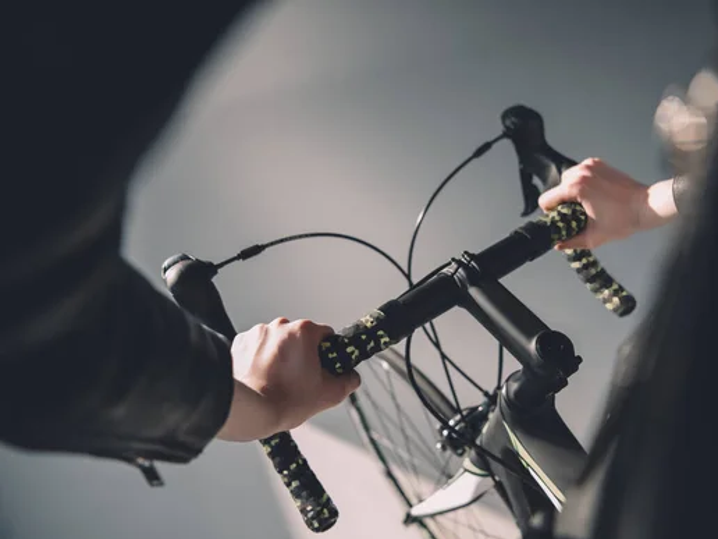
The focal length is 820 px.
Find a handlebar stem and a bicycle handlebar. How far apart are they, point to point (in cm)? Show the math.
Handlebar stem: pixel (516, 334), depth ≈ 68.9 cm
Bicycle handlebar: pixel (418, 298), depth ≈ 72.5 cm
Offset across the image ≈ 8.8 cm
Depth offset = 72.5 - 68.9 = 3.6 cm
Total distance = √(offset across the image² + depth offset²) = √(8.8² + 3.6²) = 9.5 cm
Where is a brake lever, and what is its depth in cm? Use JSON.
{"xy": [533, 153], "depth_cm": 90.8}
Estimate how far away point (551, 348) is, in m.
0.67
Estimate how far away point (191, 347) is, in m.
0.55
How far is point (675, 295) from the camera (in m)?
0.39
